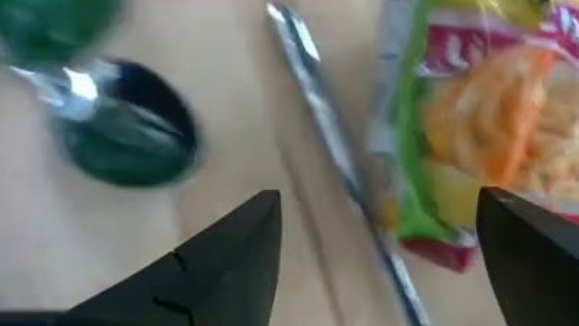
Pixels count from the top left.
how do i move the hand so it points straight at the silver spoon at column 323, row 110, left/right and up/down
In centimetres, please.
left by 1.9 centimetres, up by 0.1 centimetres
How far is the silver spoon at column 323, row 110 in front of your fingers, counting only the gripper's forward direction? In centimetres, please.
7.5 centimetres
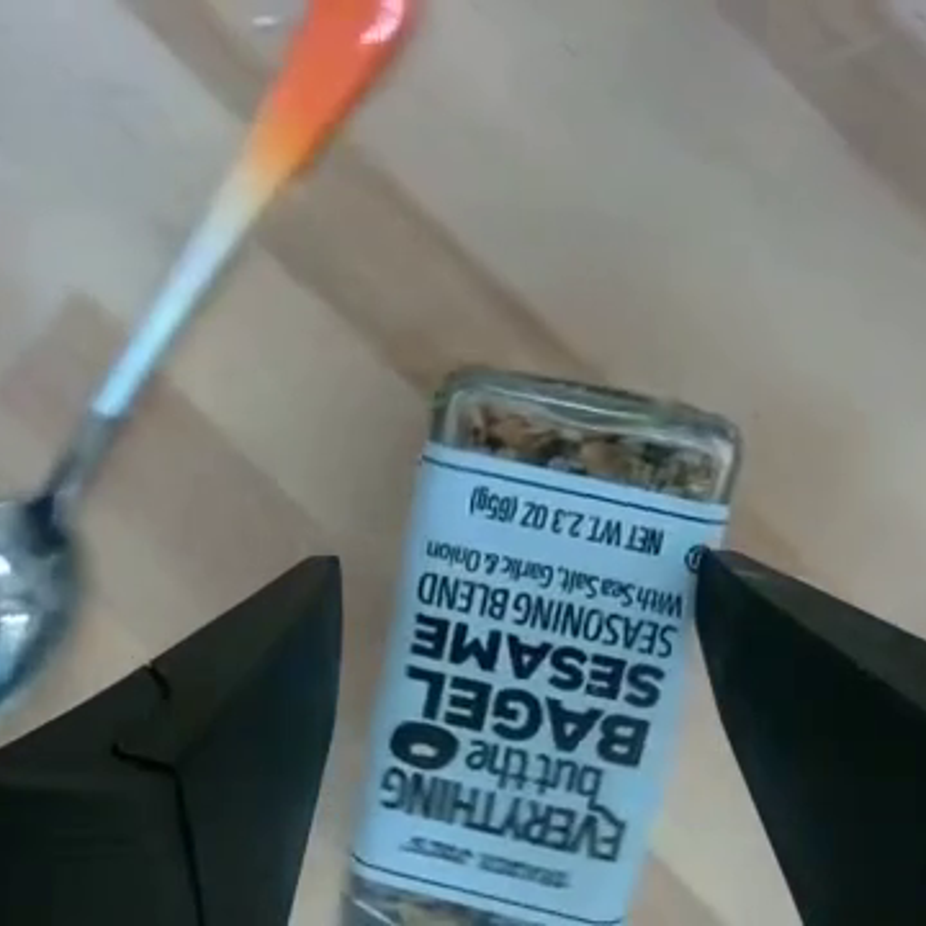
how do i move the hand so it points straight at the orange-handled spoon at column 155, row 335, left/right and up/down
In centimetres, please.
left by 6.7 centimetres, up by 2.2 centimetres
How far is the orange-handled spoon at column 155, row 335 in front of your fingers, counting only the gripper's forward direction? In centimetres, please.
5.7 centimetres
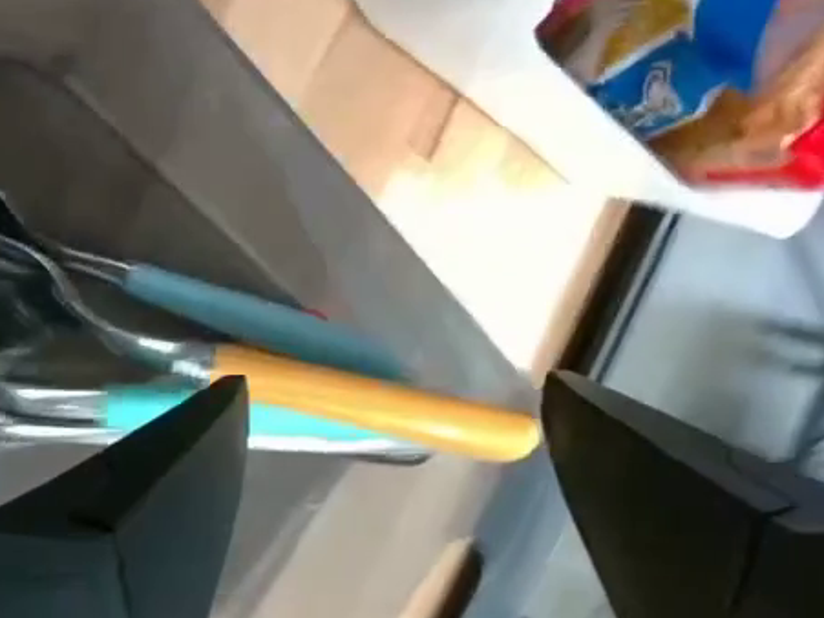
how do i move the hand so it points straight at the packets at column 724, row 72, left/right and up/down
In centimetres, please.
right by 7.4 centimetres, up by 5.8 centimetres
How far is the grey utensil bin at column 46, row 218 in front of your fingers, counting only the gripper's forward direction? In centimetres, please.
5.4 centimetres
